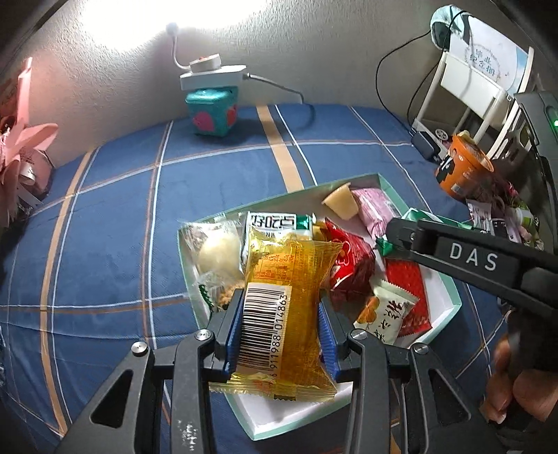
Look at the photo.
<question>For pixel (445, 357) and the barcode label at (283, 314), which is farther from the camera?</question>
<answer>Pixel (445, 357) is further.</answer>
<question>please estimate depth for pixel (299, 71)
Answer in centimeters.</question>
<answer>The camera is 36.5 centimeters from pixel (299, 71).</answer>
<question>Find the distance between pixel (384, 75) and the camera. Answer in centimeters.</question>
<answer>38.3 centimeters, roughly.</answer>
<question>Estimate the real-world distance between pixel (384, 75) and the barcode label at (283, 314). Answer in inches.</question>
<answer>That's roughly 23.9 inches.</answer>
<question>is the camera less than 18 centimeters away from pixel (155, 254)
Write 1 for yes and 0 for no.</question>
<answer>0</answer>
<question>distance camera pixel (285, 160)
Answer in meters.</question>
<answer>The camera is 0.327 meters from pixel (285, 160).</answer>
